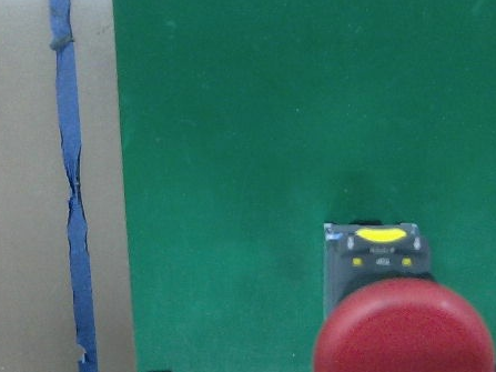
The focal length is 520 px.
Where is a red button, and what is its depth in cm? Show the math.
Location: (405, 359)
Edge pixels: (314, 366), (494, 366)
Span in pixels = 494 - 314 = 180 px
Real span ≈ 4.4 cm
Distance = focal length × real span / span in pixels = 520 × 4.4 / 180 = 12.7 cm
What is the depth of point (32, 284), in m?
0.256
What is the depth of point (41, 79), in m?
0.239
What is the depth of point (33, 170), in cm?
24.6
